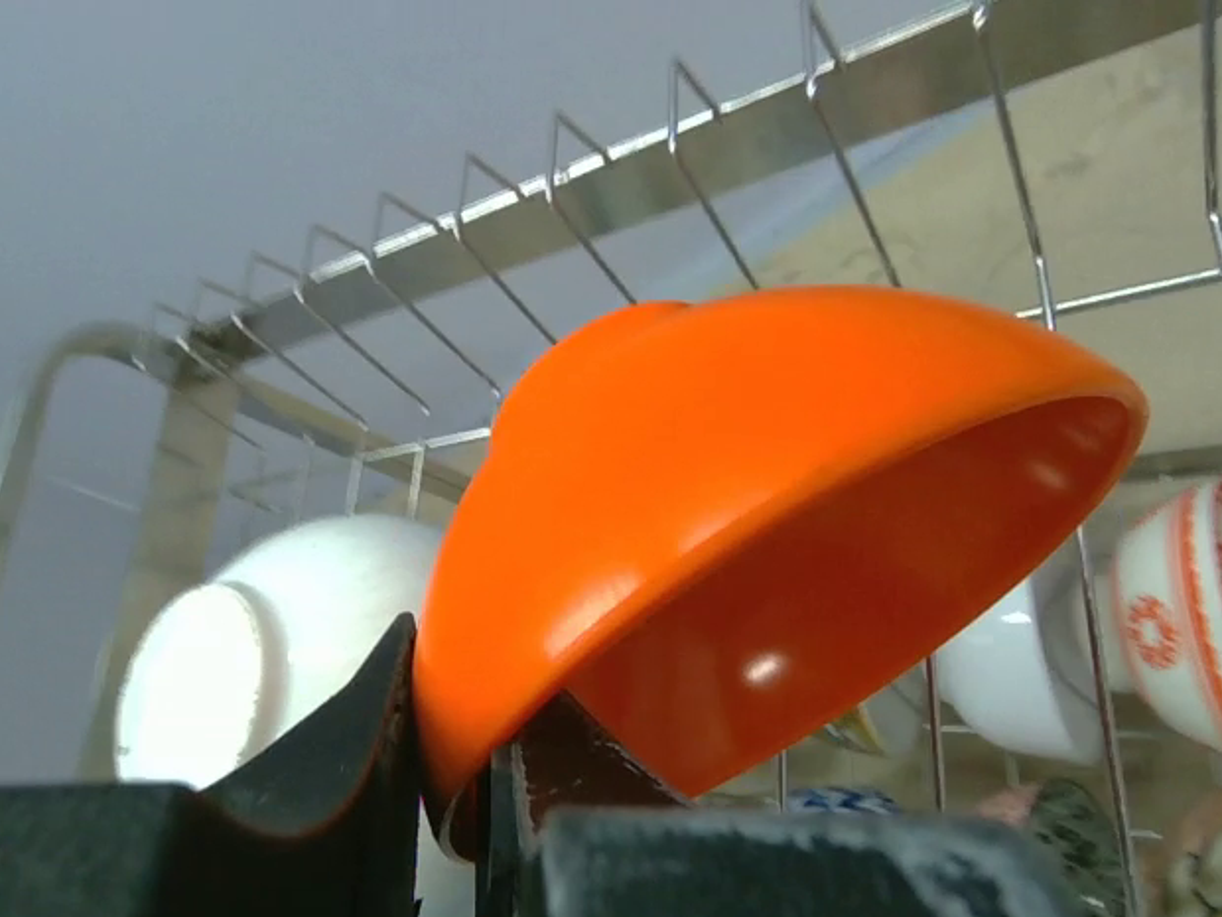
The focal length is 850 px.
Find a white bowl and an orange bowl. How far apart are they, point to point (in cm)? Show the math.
White bowl: pixel (1209, 620), depth ≈ 29.3 cm
Orange bowl: pixel (791, 468), depth ≈ 8.3 cm
Difference across the image ≈ 22.1 cm
Depth difference = 29.3 - 8.3 = 21.0 cm
Distance = sqrt(difference across the image^2 + depth difference^2) = sqrt(22.1^2 + 21.0^2) = 30.5 cm
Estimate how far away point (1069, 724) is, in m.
0.326
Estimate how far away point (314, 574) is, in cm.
20.3
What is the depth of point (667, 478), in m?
0.087
